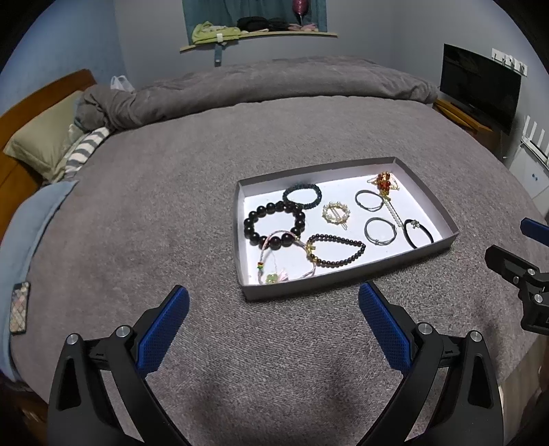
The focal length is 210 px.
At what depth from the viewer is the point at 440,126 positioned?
1.686 ft

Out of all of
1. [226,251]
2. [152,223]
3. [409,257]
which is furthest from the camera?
[152,223]

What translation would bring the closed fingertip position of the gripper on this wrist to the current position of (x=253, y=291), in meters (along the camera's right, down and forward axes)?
(-0.022, 0.030, 0.075)

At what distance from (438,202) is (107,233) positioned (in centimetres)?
57.8

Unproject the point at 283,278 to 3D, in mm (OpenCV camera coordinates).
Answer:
(10, 57, 231)

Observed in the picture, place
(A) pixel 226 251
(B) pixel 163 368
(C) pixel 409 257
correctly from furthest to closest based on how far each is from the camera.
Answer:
(A) pixel 226 251 > (C) pixel 409 257 > (B) pixel 163 368

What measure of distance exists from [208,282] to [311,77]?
79.8cm

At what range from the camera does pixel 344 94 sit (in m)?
0.687

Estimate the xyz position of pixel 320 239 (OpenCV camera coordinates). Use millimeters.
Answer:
(59, 16, 269)

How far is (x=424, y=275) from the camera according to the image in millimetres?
206

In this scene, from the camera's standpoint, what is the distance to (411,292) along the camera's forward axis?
19.5cm

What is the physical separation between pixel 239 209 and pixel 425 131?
1.983 ft

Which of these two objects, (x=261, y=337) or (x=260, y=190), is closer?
(x=261, y=337)

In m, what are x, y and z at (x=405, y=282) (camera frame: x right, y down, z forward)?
(0.152, 0.065, 0.206)

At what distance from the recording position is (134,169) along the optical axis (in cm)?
46.5

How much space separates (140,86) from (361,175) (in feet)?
7.928

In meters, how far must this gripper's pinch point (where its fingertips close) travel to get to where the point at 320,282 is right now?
0.092

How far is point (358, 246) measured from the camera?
25.4 cm

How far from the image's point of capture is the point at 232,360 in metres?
0.175

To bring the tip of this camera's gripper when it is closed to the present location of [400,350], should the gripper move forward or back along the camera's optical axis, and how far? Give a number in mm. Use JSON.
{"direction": "back", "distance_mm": 71}

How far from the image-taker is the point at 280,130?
0.502 m

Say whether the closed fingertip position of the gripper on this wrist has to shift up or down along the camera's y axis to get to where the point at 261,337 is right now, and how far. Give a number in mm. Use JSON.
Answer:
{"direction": "down", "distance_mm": 75}

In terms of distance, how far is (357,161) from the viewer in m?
0.327

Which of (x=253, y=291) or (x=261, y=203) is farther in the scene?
(x=261, y=203)

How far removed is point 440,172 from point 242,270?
1.448 feet

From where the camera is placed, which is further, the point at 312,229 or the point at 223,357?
the point at 312,229

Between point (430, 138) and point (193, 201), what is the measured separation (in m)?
0.630
